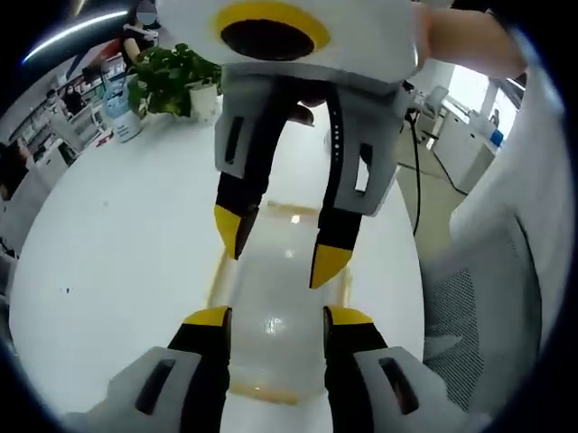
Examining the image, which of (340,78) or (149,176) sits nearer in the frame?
(340,78)

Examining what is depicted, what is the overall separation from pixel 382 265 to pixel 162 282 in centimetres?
30.3

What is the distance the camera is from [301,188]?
1.047 ft

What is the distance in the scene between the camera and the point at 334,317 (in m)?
0.091

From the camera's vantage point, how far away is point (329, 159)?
37.5 cm

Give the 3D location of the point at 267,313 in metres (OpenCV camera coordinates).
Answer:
(-0.020, 0.107, 0.198)

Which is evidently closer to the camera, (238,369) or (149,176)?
(238,369)

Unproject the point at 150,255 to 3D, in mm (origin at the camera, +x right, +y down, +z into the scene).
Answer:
(-199, 54, 227)

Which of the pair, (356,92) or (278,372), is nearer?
(356,92)

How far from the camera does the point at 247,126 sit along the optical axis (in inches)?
3.75

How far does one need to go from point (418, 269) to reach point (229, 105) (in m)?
0.309

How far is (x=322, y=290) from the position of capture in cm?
21.7

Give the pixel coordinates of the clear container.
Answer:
[275,329]

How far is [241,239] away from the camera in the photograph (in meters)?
0.136

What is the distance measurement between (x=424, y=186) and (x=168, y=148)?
2168mm

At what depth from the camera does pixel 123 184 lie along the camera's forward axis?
1.039ft

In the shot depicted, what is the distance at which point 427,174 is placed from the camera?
1759mm

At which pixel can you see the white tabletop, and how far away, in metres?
(126, 244), 0.234 metres

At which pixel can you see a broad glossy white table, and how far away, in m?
[126,262], 0.215 m

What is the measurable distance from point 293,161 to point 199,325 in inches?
13.28
